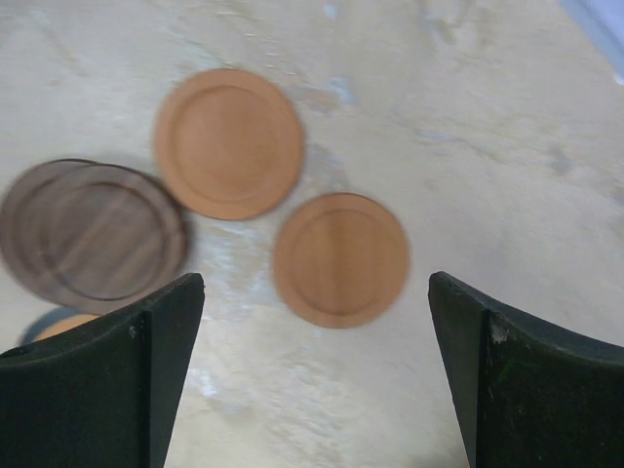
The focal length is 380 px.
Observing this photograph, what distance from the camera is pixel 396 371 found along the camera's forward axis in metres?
0.272

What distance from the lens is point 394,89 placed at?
24.4 centimetres

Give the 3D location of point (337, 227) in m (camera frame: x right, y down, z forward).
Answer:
(0.012, -0.007, 0.246)

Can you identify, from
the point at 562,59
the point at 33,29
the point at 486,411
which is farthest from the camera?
the point at 562,59

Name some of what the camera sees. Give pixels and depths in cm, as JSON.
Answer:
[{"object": "brown coaster", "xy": [340, 259], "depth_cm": 25.0}]

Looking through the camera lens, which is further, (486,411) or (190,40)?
(190,40)

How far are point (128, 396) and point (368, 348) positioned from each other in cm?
19.7

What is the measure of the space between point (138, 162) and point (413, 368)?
9.04 inches

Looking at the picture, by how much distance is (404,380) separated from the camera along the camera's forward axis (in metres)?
0.274

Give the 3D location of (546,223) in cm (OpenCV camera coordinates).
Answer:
(16.1, -1.1, 26.8)

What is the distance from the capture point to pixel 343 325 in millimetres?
256

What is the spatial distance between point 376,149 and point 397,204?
3.8 cm

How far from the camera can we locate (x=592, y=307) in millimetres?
282

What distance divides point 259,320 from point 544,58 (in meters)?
0.258

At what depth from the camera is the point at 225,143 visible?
23.2 cm

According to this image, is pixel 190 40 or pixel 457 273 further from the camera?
pixel 457 273

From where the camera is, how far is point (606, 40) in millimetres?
254

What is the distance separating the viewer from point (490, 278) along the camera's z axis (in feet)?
0.884
